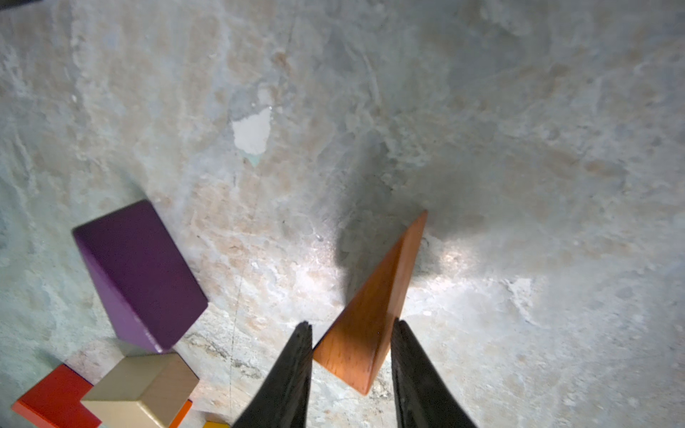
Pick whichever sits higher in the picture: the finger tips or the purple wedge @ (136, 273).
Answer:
The purple wedge @ (136, 273) is higher in the picture.
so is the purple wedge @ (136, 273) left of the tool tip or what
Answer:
yes
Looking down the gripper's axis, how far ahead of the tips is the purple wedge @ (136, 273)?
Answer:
1.9 centimeters from the fingertips.
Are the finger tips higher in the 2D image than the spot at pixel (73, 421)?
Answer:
Yes.
